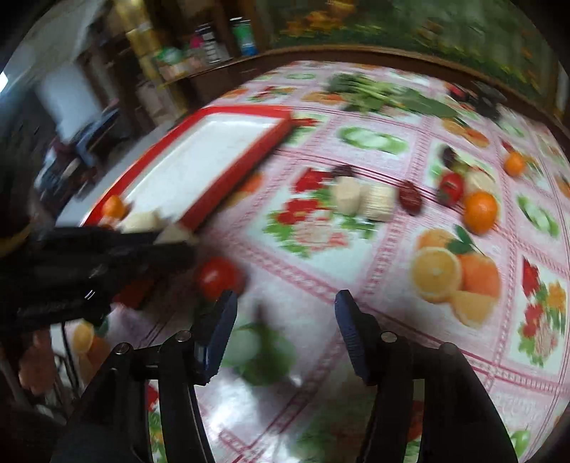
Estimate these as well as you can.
- distance camera point (364,85)
A. 29.7 centimeters
B. 16.9 centimeters
- A. 29.7 centimeters
- distance camera point (125,164)
A. 156.7 centimeters
B. 232.7 centimeters
C. 345.4 centimeters
D. 105.6 centimeters
- B. 232.7 centimeters
- distance camera point (367,257)
A. 109.6 centimeters
B. 56.4 centimeters
C. 29.1 centimeters
D. 15.0 centimeters
- D. 15.0 centimeters
- distance camera point (190,317)
A. 15.2 centimeters
B. 7.5 centimeters
- A. 15.2 centimeters
